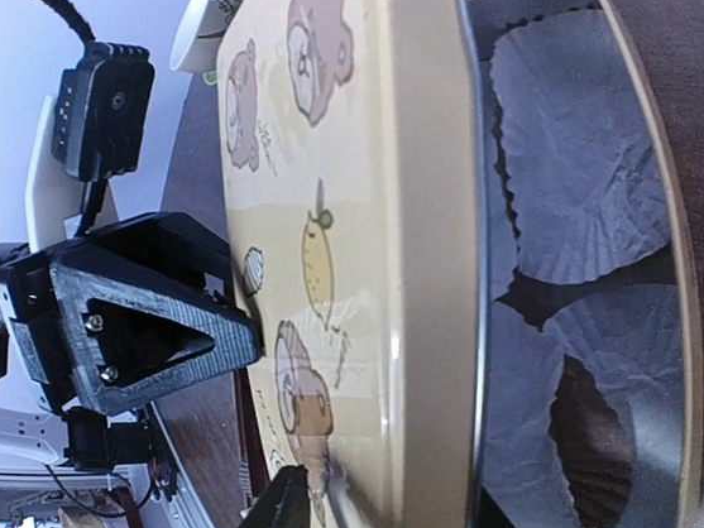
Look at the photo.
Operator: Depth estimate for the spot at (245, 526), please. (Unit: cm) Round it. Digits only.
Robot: 7
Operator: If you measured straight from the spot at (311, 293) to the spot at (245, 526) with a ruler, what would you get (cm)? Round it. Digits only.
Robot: 5
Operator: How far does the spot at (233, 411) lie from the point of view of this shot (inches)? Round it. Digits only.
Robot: 14
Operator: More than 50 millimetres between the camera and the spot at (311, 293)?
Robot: yep
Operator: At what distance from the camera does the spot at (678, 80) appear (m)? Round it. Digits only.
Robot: 0.11
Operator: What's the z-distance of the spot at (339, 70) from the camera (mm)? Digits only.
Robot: 63
